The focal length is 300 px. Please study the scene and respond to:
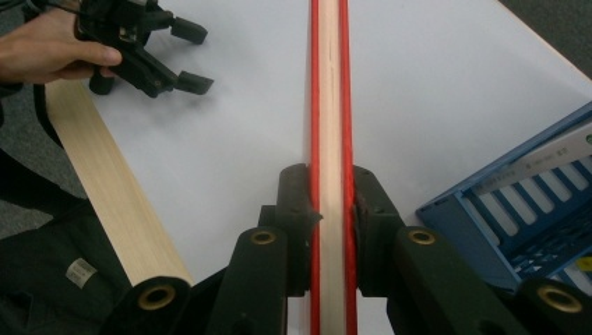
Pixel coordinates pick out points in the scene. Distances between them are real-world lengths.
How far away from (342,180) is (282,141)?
0.271 meters

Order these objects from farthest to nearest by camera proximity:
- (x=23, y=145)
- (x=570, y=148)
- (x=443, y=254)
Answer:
(x=23, y=145), (x=570, y=148), (x=443, y=254)

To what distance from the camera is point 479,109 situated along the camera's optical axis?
354 mm

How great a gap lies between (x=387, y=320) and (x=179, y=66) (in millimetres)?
377

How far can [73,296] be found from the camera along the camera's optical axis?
39.4cm

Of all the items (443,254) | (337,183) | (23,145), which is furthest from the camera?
(23,145)

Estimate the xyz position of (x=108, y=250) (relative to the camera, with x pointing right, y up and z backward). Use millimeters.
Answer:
(-269, -119, -434)

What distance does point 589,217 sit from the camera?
0.277 metres

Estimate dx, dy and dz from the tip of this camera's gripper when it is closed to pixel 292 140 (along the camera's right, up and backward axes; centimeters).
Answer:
(-1.2, 3.8, -24.0)

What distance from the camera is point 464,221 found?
243 millimetres

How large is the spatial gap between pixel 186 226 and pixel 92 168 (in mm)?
156

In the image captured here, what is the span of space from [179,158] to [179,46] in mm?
154

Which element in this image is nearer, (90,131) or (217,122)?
(217,122)

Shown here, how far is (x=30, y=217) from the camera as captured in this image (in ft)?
3.416

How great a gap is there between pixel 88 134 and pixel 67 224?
0.565ft

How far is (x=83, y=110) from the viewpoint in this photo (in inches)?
15.59

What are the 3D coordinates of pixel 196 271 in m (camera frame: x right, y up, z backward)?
(-0.104, -0.108, -0.316)

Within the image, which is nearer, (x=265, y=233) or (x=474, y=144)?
(x=265, y=233)

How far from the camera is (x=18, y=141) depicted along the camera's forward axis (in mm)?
1082

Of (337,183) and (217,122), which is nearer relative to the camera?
(337,183)

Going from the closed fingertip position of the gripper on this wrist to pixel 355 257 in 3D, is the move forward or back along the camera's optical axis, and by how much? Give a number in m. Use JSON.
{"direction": "back", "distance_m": 0.033}

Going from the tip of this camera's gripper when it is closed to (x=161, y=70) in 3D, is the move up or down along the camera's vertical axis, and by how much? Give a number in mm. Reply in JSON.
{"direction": "up", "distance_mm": 107}

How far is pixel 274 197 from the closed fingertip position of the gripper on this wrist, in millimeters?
226

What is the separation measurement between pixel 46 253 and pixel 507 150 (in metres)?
0.607

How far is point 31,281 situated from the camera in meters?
0.397

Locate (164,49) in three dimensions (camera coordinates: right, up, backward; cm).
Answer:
(-17.2, 15.4, -39.4)

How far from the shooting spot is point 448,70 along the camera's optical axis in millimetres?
370
